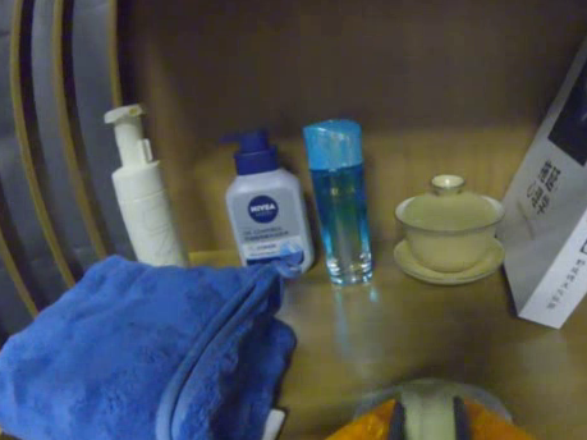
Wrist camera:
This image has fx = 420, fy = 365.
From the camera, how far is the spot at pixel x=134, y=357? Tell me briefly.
Depth: 191 mm.
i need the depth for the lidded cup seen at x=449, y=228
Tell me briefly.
Around 269 mm.
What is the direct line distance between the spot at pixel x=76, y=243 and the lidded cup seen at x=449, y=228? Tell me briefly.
About 296 mm apart.
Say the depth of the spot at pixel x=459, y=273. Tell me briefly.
Somewhere near 284 mm.
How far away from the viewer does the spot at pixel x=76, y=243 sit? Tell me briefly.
Somewhere near 318 mm.
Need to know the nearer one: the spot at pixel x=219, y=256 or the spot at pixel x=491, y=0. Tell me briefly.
The spot at pixel x=491, y=0, I think.
